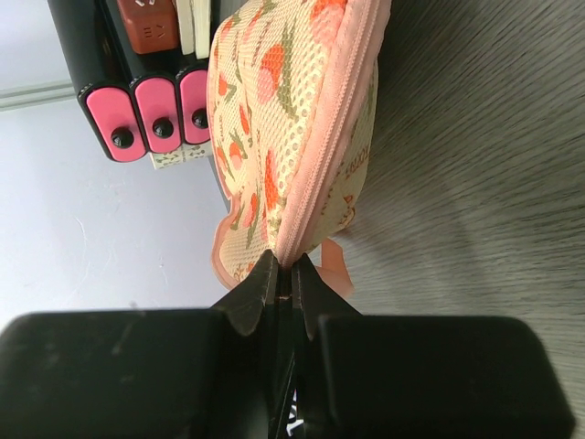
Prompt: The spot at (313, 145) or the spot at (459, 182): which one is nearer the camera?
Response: spot at (313, 145)

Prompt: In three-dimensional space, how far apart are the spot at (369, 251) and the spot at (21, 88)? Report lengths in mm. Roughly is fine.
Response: 832

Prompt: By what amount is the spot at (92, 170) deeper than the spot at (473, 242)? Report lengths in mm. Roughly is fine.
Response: 592

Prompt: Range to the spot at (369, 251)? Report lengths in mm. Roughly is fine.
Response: 270

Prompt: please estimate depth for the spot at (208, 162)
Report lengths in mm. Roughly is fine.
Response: 830

